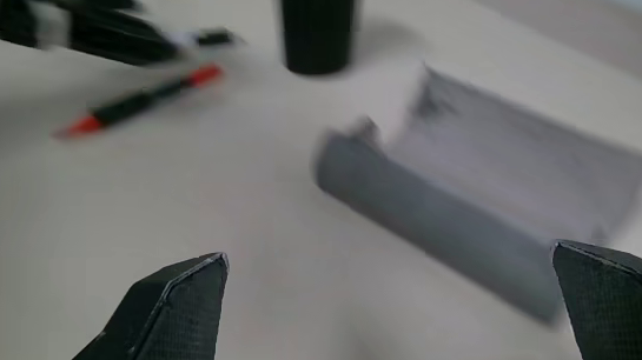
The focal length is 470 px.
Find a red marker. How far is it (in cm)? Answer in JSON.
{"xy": [128, 106], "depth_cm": 33.2}
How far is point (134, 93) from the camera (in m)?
0.34
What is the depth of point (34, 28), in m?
0.27
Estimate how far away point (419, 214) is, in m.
0.24
